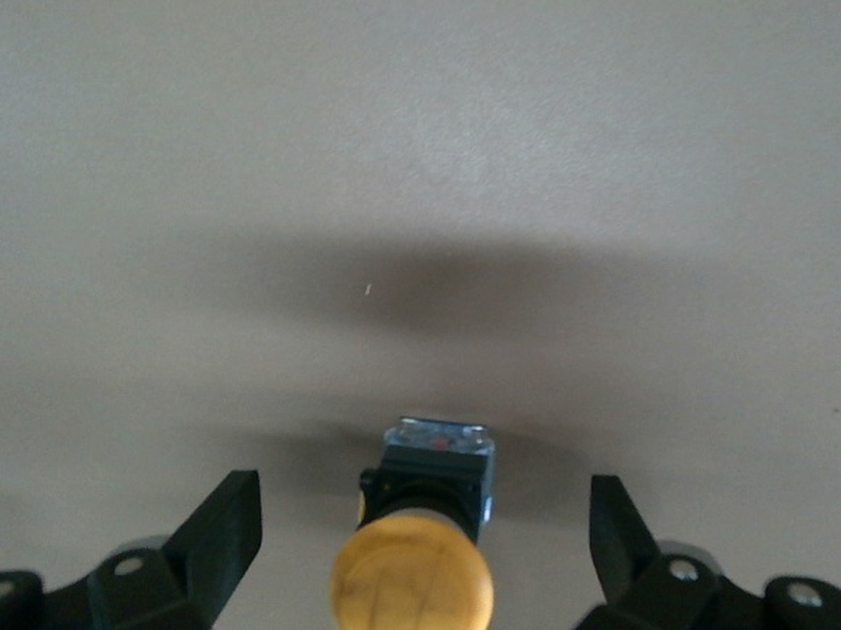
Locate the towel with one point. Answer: No towel in view, so I can't say.
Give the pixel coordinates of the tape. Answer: The camera can't see the tape from here.
